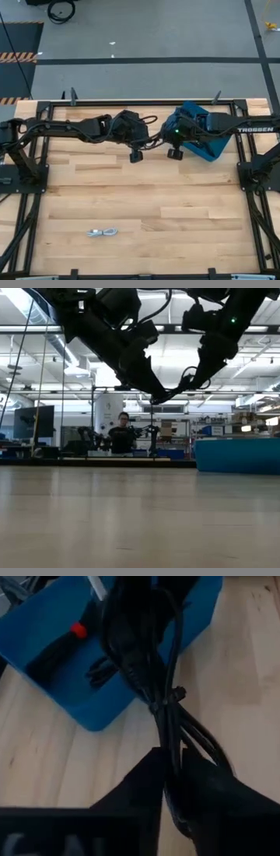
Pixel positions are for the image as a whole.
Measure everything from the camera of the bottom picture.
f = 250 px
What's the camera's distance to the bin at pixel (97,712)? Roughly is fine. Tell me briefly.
It's 10 in away.
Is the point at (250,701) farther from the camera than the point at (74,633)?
No.
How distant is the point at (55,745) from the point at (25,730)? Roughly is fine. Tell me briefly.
About 2 in.
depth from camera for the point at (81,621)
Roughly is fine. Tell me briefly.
About 14 in from the camera.
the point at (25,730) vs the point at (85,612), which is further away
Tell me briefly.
I think the point at (85,612).
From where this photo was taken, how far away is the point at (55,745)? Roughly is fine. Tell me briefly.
It's roughly 12 in from the lens.
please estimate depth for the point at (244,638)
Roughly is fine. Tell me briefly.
13 in or so.
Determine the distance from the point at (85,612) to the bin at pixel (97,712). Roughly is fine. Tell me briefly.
Best guess: 7 in.
